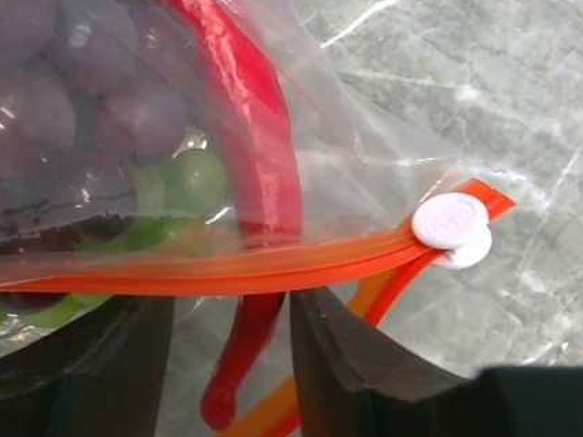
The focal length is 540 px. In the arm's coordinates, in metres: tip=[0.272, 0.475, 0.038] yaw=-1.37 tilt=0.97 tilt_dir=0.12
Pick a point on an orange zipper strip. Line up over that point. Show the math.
Orange zipper strip: pixel (211, 272)
Going straight down, the gripper lands at: (229, 277)
Offset right in the image: about -0.006 m
Offset up in the image: about 0.002 m
Image right, in the arm's axes = (cos(yaw), sin(yaw)) = (cos(-1.37), sin(-1.37)) = (0.199, -0.980)
Image up, in the arm's axes = (-sin(yaw), cos(yaw)) = (0.980, 0.199)
Move = offset right * image right + offset up * image up = -0.006 * (0.199, -0.980) + 0.002 * (0.980, 0.199) = (0.001, 0.006) m
New position = tip + move = (0.272, 0.475) + (0.001, 0.006) = (0.273, 0.481) m
Length of the move = sqrt(0.001^2 + 0.006^2) = 0.006 m
Already lined up (within 0.02 m)? 0.006 < 0.02, so yes
